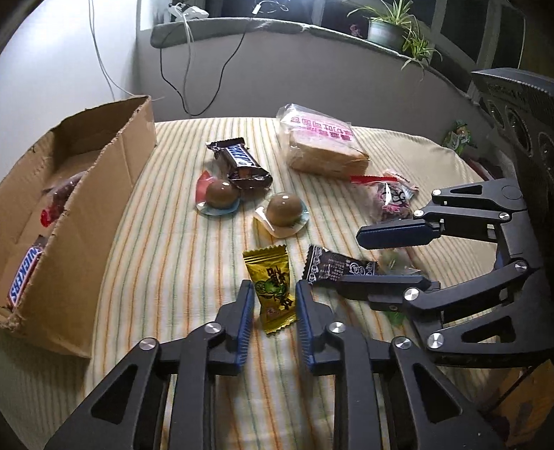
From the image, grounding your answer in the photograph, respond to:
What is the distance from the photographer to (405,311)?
83 mm

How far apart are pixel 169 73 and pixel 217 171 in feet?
1.663

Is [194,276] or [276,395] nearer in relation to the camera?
[276,395]

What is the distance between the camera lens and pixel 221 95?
537 millimetres

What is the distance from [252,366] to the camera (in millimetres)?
95

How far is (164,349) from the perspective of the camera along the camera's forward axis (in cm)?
6.2

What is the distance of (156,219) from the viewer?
15.3cm

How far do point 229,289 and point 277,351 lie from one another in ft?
0.151

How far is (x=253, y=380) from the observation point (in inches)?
3.54

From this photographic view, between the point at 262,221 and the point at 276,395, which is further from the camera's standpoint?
the point at 262,221

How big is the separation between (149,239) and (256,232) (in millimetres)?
80

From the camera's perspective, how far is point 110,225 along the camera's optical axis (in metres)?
0.127

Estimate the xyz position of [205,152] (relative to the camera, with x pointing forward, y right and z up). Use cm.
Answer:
(22.0, -7.7, 7.9)

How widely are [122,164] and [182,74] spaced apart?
1.667 feet

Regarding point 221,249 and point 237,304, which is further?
point 221,249

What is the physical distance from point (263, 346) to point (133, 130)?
0.195 m

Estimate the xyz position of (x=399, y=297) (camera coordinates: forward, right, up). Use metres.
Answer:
(0.091, 0.061, -0.035)

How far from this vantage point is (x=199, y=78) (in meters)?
0.482

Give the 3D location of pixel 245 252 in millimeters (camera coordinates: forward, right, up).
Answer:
(114, -17, -15)

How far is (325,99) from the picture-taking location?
0.584 meters

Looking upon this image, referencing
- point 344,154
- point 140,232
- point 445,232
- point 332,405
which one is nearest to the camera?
point 332,405

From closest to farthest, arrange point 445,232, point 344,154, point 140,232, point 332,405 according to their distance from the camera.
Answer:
point 332,405 < point 445,232 < point 140,232 < point 344,154

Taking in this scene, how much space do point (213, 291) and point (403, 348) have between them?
4.09 inches
